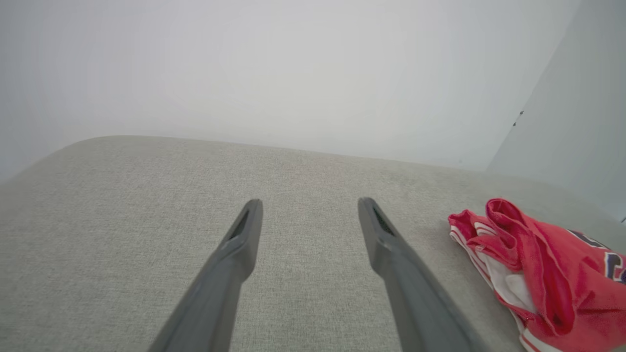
Q: What's the range from the camera to the surface at (512,325)? No need to be exact. Tell me briefly.
A: Estimated at 21 cm.
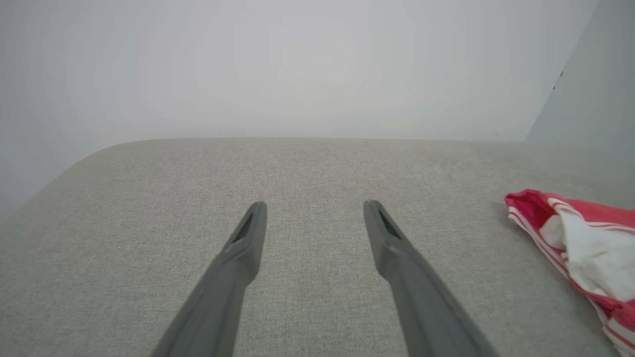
Q: What's the range from the camera to the surface at (566,207)? No need to be exact. Tell me briefly.
A: Estimated at 21 cm.
